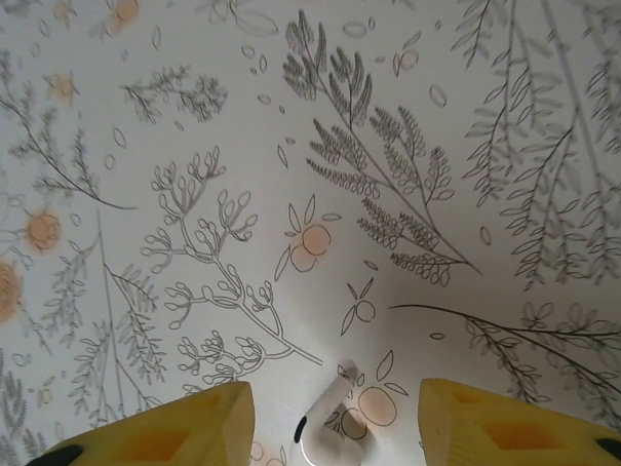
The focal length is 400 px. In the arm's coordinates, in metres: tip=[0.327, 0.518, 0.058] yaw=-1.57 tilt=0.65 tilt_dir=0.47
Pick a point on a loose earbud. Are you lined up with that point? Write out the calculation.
Loose earbud: pixel (328, 435)
Going straight down, the gripper lands at: (373, 370)
Offset right in the image ≈ -0.013 m
Offset up in the image ≈ -0.019 m
Image right, in the arm's axes = (cos(yaw), sin(yaw)) = (cos(-1.57), sin(-1.57)) = (0.001, -1.000)
Image up, in the arm's axes = (-sin(yaw), cos(yaw)) = (1.000, 0.001)
Move = offset right × image right + offset up × image up = -0.013 × (0.001, -1.000) + (-0.019) × (1.000, 0.001) = (-0.019, 0.013) m
Target = tip + move = (0.327, 0.518) + (-0.019, 0.013) = (0.308, 0.531) m
Length of the move = √((-0.019)² + 0.013²) = 0.023 m
Lined up (within 0.02 m)? 0.023 ≥ 0.02, so no
